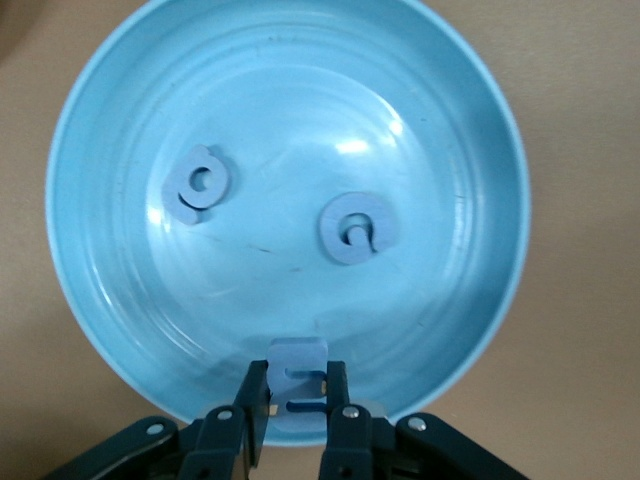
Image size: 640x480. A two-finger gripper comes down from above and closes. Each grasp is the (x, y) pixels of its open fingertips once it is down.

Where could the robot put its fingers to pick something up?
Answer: [[319, 276], [391, 178]]

